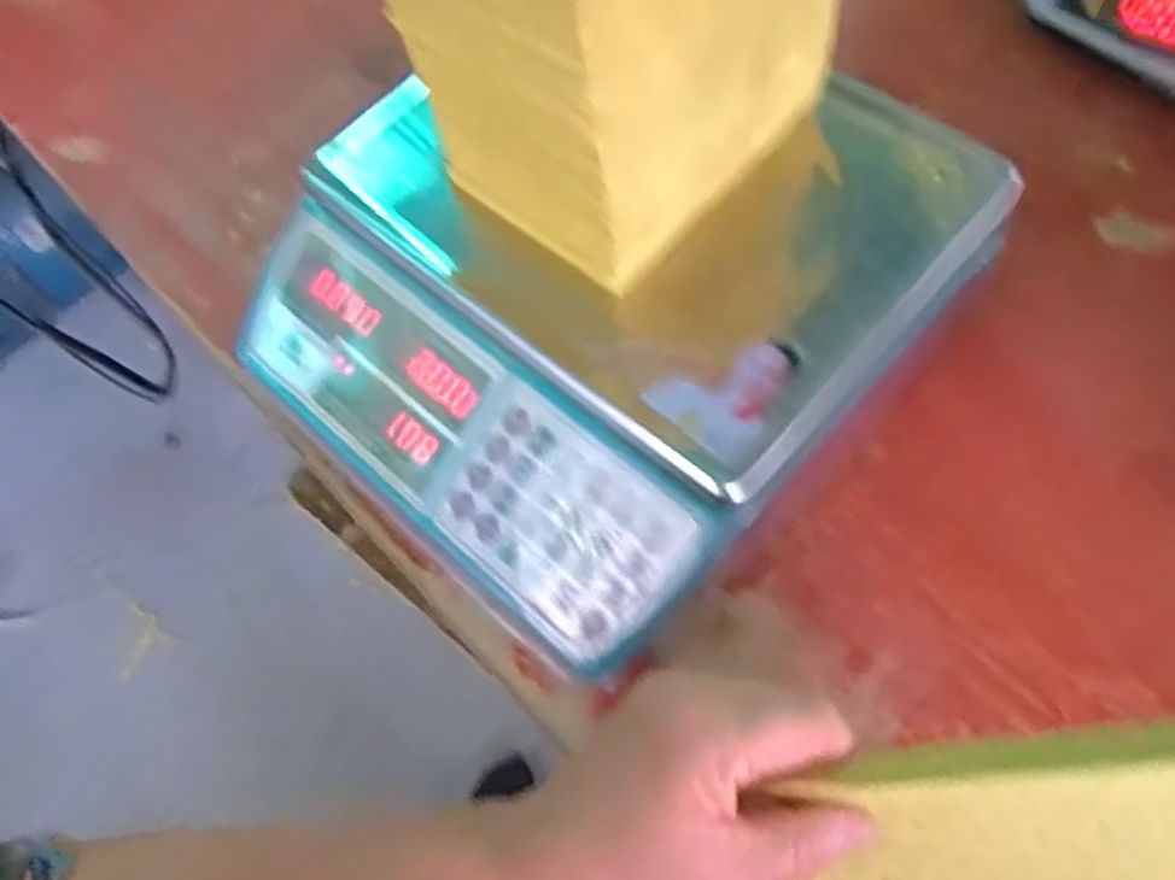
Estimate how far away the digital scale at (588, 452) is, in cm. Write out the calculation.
Endpoints: (953, 126), (509, 623)
Real size ≈ 35.4 cm
Size in the image = √((953 − 509)² + (623 − 126)²) = 666 px
Focal length ≈ 910 px
Depth = focal length × real size ÷ size in the image = 910 × 35.4 ÷ 666 = 48.4 cm
